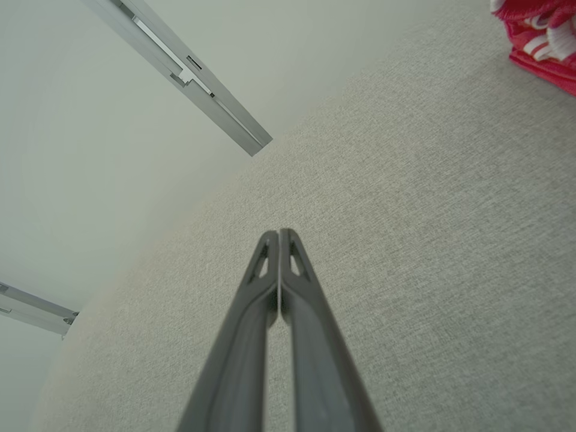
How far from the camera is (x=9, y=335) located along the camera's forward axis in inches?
38.64

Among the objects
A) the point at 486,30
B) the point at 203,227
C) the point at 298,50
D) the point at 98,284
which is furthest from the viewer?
the point at 98,284

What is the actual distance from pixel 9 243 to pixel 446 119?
3.912ft

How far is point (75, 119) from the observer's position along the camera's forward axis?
0.647 meters

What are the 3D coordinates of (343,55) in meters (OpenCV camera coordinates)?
(0.119, -0.346, 0.640)

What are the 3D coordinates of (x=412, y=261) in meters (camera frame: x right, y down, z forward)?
(0.075, 0.028, 0.183)

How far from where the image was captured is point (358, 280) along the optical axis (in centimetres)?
19.7

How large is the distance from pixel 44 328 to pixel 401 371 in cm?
131.1

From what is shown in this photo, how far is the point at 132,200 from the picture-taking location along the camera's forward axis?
0.810 meters

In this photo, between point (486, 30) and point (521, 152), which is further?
point (486, 30)

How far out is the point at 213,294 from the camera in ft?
0.934

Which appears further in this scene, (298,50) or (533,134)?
(298,50)

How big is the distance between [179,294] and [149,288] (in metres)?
0.096

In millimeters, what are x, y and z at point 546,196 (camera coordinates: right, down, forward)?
(134, -10, 158)

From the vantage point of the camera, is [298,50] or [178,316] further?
[298,50]

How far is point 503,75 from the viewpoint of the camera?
0.713 ft

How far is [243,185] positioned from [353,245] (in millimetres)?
210

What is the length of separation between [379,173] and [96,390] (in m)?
0.399

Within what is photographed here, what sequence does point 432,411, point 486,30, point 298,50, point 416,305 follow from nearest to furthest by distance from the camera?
point 432,411, point 416,305, point 486,30, point 298,50

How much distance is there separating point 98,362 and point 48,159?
1.943 ft

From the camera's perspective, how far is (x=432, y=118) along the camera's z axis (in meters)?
0.236

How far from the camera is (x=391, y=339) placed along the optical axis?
0.547 feet

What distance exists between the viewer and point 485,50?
0.244 meters
